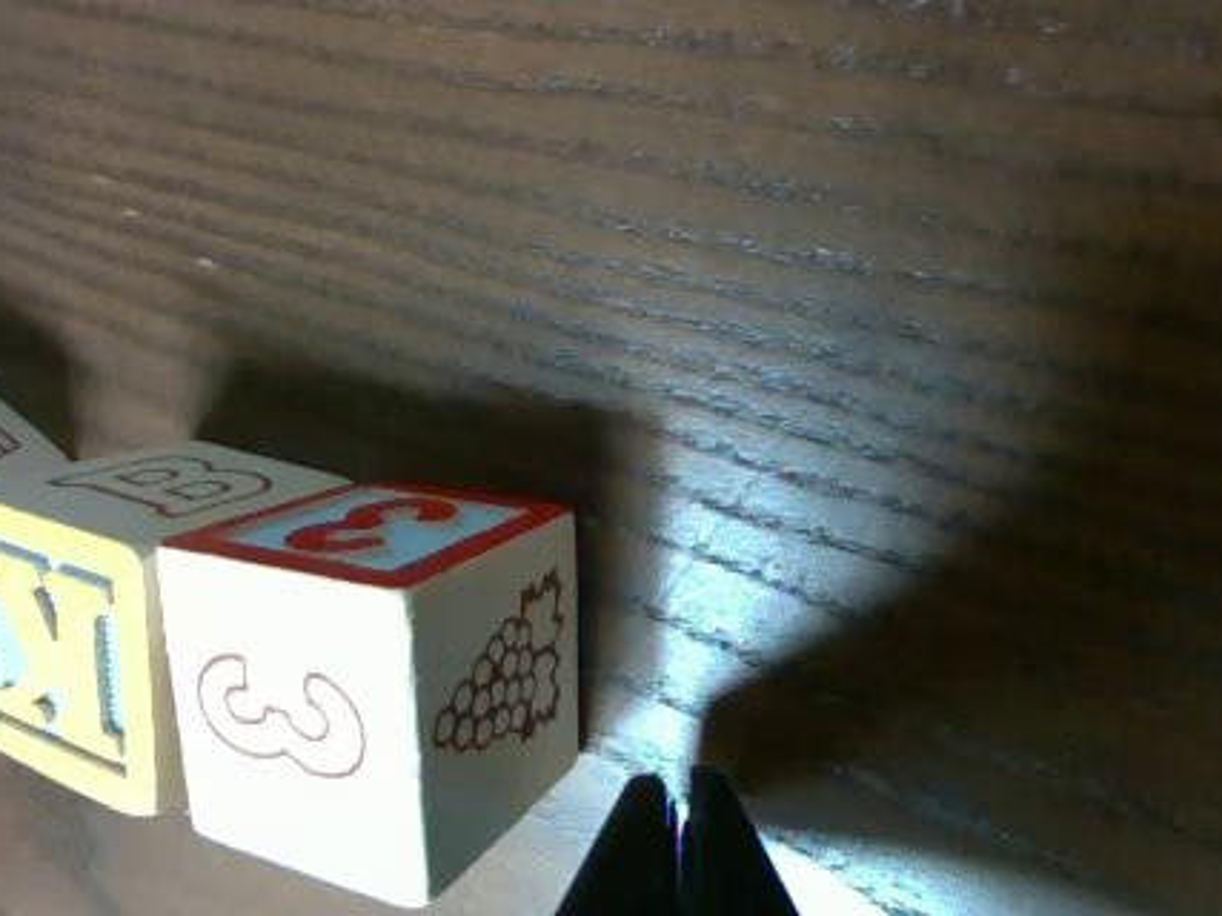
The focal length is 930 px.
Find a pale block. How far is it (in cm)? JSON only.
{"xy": [367, 605], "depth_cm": 7.7}
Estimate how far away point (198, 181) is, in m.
0.11
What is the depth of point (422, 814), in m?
0.08
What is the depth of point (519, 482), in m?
0.10
